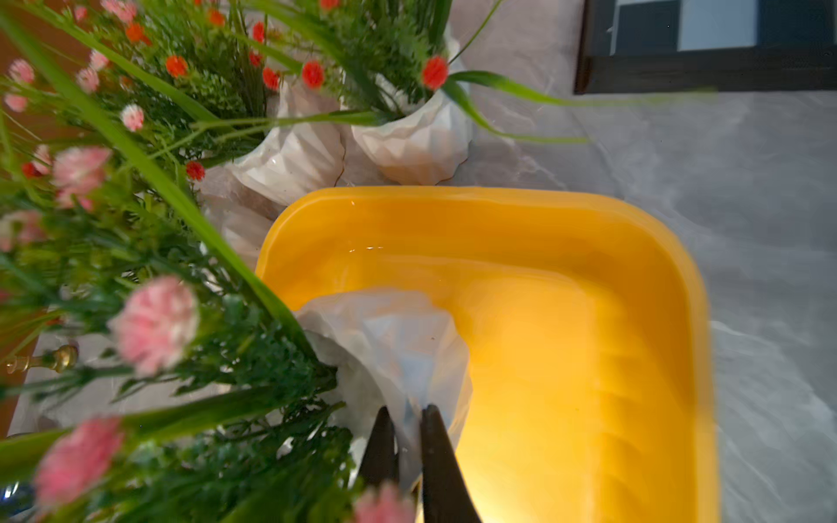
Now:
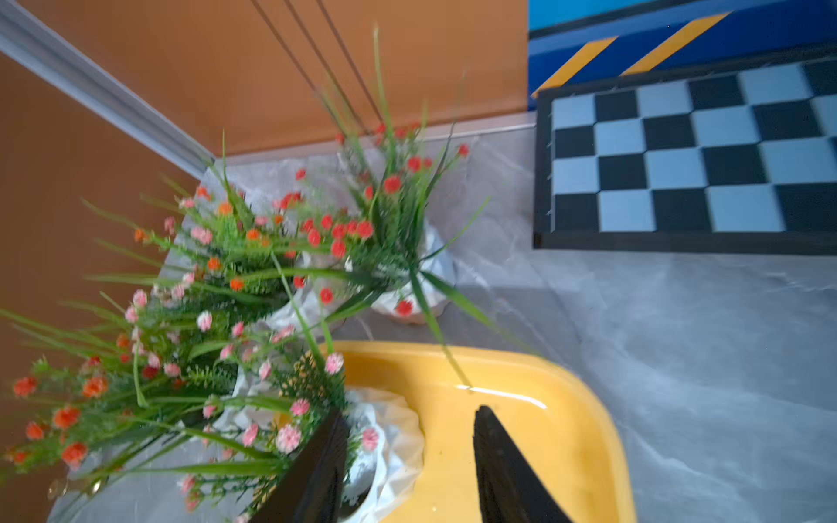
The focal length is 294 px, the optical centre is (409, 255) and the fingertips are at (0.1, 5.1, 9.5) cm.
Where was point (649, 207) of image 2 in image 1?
[752, 11]
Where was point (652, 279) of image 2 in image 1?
[724, 126]
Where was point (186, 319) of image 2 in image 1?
[105, 115]
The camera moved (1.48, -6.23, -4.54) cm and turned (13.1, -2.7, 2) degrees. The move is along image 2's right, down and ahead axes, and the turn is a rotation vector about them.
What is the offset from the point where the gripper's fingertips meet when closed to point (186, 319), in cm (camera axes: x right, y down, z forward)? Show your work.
In image 1: (105, 115)
Lens distortion: small, but non-square pixels can throw off triangulation
Depth by eye ≈ 19.8 cm
Right of the camera ≈ -15.0 cm
Down from the camera ≈ 4.0 cm
Offset = (right, down, depth) − fingertips = (-15.0, 4.0, 19.8) − (0.1, 5.1, 9.5) = (-15.1, -1.1, 10.3) cm
If I closed now, would that point be between the fingertips? no
